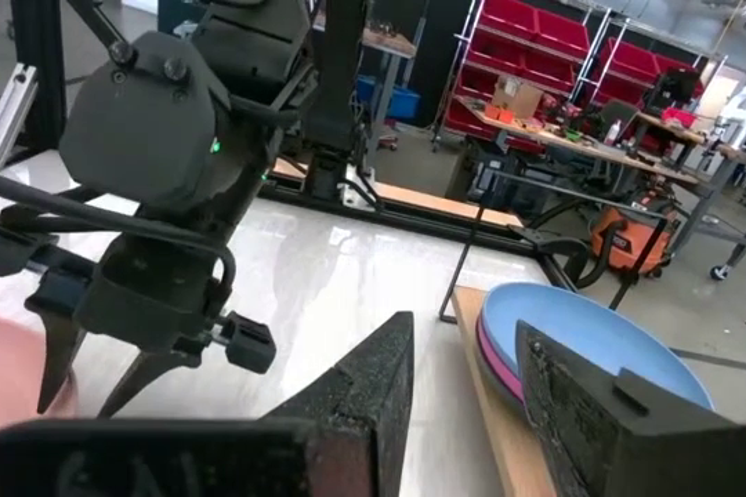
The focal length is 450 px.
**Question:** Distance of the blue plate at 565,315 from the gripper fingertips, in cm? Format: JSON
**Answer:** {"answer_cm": 34.4}

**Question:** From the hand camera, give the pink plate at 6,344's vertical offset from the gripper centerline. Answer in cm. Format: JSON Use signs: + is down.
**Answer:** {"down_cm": 10.0}

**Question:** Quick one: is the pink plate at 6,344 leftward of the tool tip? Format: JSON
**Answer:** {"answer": true}

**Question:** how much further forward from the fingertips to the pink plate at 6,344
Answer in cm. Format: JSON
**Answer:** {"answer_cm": 14.9}

